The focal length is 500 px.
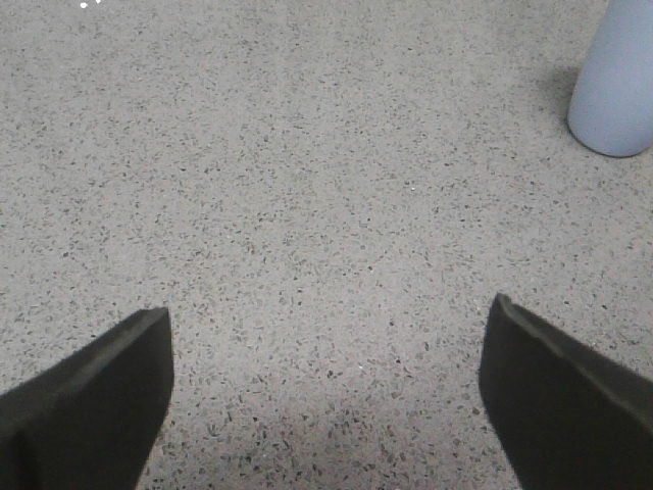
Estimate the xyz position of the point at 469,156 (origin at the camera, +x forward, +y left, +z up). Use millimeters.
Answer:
(325, -92, 43)

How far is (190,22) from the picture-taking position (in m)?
0.391

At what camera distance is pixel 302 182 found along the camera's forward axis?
0.305 metres

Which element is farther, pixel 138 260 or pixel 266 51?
pixel 266 51

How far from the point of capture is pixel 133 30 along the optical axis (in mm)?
381

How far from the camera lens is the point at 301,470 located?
8.41 inches

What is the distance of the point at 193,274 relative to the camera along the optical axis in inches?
10.41

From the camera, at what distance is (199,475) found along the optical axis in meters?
0.210

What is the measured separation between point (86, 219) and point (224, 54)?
164 millimetres

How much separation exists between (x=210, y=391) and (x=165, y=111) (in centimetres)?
19.0

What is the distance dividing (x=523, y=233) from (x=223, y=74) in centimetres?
22.9

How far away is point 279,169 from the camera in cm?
31.0

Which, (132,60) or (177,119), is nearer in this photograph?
(177,119)

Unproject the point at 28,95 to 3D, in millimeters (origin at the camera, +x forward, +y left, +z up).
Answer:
(334, 198, 84)

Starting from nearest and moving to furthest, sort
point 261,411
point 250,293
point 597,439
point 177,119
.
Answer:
point 597,439 < point 261,411 < point 250,293 < point 177,119

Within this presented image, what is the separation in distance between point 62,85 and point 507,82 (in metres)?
0.314

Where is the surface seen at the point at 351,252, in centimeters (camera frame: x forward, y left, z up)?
(27.8, -1.3, -1.7)

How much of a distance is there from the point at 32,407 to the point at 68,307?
20.4 centimetres

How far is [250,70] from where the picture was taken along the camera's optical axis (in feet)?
1.189

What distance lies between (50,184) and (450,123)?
254 millimetres

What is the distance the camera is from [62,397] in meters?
0.071

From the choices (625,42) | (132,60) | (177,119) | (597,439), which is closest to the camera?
(597,439)
